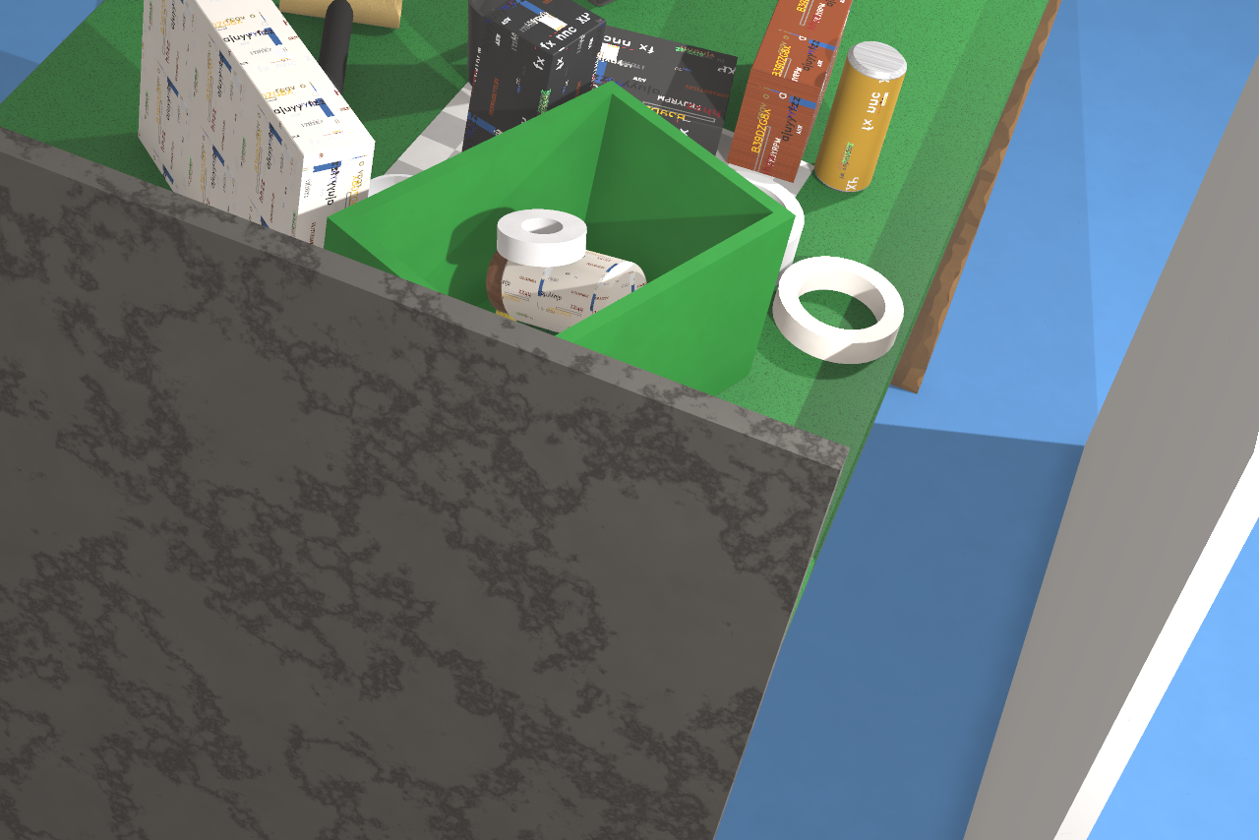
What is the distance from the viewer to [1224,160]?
8.103 feet

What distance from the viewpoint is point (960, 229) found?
2.81 metres

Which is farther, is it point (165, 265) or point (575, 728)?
point (575, 728)

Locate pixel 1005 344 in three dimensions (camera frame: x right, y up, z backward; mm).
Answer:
(492, 98, -3087)

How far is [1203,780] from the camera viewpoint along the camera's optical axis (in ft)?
8.58

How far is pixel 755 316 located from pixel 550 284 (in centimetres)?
17.9

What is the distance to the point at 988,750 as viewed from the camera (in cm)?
259.2

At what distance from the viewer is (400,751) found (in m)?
1.59

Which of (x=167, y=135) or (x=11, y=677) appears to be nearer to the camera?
(x=11, y=677)

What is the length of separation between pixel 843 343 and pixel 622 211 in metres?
0.21

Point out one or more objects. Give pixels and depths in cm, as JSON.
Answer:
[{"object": "box", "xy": [248, 116], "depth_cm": 177.2}]

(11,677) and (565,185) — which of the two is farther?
(565,185)

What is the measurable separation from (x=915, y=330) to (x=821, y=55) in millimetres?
889

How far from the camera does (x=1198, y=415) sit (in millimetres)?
1772

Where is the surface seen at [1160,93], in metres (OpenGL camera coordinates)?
(0.802, 0.493, -3.569)

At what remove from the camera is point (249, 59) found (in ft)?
5.80

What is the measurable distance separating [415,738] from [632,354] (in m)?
0.34

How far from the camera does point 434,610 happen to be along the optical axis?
1.48 metres
